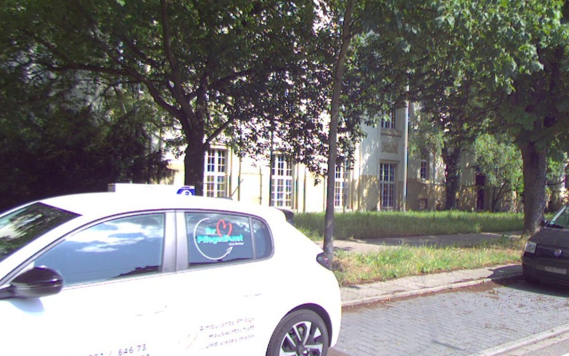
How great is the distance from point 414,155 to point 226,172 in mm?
14595

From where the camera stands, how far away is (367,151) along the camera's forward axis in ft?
110

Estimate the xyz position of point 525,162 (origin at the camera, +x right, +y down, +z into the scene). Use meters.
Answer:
(6.83, -0.44, 14.24)

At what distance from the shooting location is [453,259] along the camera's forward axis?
33.5 ft

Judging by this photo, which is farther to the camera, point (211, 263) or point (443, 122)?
point (443, 122)

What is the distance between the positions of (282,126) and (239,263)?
509 inches

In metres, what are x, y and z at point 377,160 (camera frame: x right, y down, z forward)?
(6.17, -1.13, 33.98)

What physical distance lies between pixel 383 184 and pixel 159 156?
18341mm

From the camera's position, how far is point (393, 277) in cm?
860

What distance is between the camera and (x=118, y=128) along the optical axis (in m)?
19.0

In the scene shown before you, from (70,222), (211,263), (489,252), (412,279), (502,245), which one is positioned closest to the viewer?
(70,222)

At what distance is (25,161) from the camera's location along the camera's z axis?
1794 cm

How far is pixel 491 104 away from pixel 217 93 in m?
8.80

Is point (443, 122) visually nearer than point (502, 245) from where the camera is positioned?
No

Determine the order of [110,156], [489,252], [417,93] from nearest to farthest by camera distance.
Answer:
[489,252], [417,93], [110,156]

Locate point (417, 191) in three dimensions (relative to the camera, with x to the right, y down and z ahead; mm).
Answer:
(9430, 933, 36074)

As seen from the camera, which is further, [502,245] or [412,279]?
[502,245]

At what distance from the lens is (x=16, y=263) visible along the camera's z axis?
3004 millimetres

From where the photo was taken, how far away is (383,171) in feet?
115

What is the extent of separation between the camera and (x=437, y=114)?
16.5 m

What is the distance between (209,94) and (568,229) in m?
10.7

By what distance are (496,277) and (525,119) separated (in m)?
5.63

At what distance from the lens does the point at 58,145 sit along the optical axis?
56.3ft
